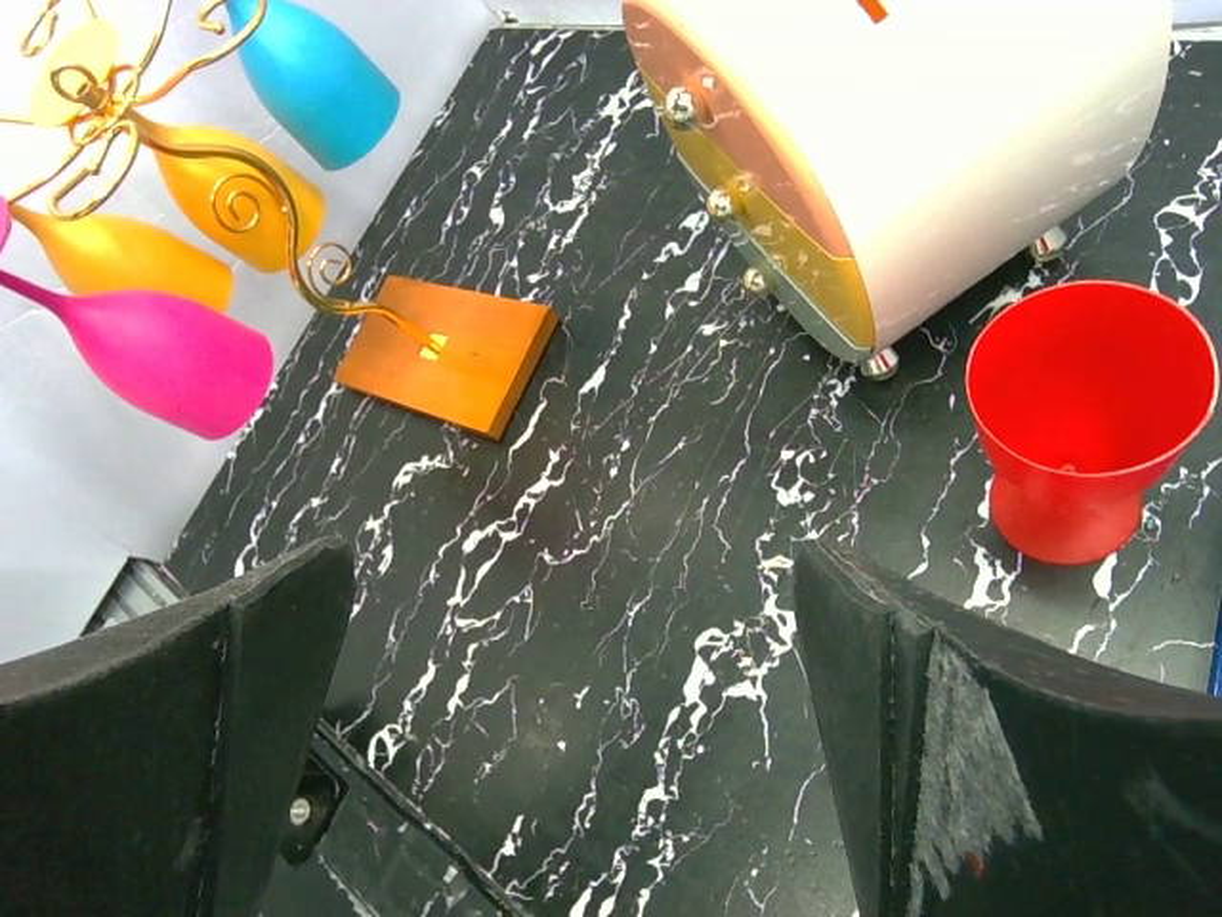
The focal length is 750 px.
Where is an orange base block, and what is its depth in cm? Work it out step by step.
Location: (468, 386)
Edge pixels: (424, 412), (467, 291)
Apparent span = sqrt((467 - 424)**2 + (412 - 291)**2) = 128 px
Physical span ~ 11.8 cm
Distance from the camera = focal length * physical span / apparent span = 750 * 11.8 / 128 = 69.1 cm
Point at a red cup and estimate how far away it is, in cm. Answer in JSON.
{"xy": [1093, 377], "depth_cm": 33.6}
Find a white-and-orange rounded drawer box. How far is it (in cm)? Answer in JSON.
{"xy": [881, 148], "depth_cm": 31.4}
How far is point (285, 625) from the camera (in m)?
0.12
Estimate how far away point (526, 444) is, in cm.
61.0
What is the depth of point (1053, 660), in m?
0.09
